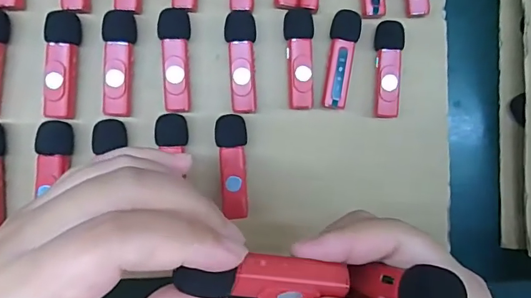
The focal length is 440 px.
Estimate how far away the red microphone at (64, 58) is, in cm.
26.8
